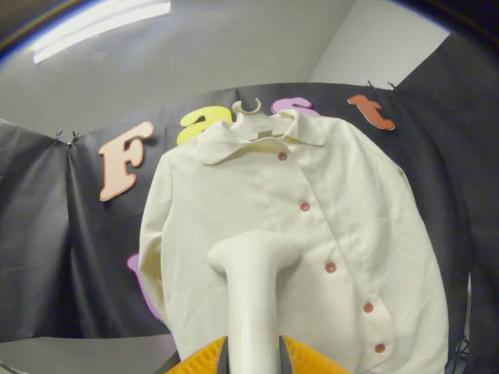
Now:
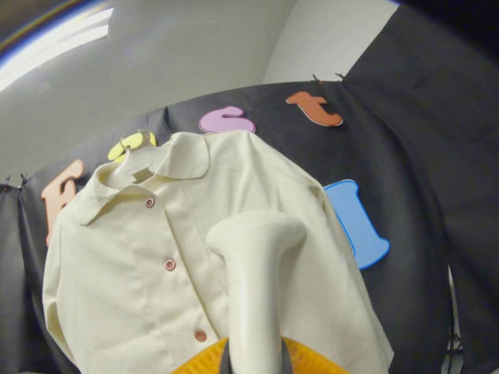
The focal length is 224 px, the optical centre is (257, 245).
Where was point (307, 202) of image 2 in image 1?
[398, 182]
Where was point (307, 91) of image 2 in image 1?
[365, 95]
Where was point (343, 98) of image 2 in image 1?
[394, 106]
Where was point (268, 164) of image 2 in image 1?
[368, 148]
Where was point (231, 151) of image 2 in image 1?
[339, 132]
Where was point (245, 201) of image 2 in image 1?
[355, 173]
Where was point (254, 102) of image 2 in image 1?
[320, 97]
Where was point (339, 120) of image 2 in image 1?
[391, 125]
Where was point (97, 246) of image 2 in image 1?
[225, 184]
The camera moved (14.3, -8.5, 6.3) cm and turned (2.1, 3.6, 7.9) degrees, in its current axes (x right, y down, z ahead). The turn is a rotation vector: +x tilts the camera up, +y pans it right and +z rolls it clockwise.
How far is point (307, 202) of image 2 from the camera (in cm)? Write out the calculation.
Same point in image 1: (398, 182)
Lens distortion: too large to triangulate
Depth ≈ 28.2 cm
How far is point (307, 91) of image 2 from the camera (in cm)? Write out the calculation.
Same point in image 1: (365, 95)
Lens distortion: too large to triangulate
Depth ≈ 82.0 cm
